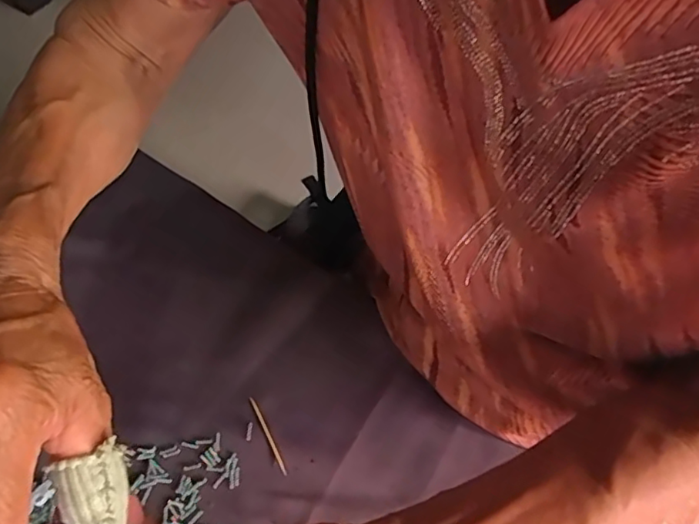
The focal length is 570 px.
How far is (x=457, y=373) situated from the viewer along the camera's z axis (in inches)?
15.22

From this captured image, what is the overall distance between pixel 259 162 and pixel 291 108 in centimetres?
13.4

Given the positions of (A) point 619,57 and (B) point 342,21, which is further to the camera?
(B) point 342,21

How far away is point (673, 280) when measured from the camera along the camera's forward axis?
23.6 centimetres

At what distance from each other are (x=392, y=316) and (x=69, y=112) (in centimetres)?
24.9

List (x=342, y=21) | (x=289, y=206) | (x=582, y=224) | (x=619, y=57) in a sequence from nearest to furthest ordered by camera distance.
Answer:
(x=619, y=57)
(x=582, y=224)
(x=342, y=21)
(x=289, y=206)

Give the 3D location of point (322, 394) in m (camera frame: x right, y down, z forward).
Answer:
(-0.020, 0.096, 0.415)

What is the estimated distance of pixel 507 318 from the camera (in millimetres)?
342

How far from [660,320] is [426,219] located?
0.121 metres

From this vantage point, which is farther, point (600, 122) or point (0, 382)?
point (600, 122)

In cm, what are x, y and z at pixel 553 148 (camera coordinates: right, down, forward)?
(8.6, -4.8, 24.1)

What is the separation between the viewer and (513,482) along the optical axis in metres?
0.249

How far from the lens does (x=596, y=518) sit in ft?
0.762

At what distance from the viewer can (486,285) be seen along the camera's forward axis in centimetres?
33.0

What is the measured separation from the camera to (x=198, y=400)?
16.44 inches

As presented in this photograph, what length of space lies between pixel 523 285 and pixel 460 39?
5.72 inches

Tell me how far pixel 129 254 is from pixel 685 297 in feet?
1.302

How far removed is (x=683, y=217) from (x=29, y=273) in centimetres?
24.1

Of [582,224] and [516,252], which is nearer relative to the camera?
[582,224]

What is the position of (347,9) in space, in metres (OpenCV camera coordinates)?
(-0.001, -0.124, 0.282)

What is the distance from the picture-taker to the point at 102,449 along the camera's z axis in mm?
185

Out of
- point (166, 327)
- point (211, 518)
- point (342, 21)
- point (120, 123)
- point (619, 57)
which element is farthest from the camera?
point (166, 327)

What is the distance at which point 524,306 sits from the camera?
33.3cm
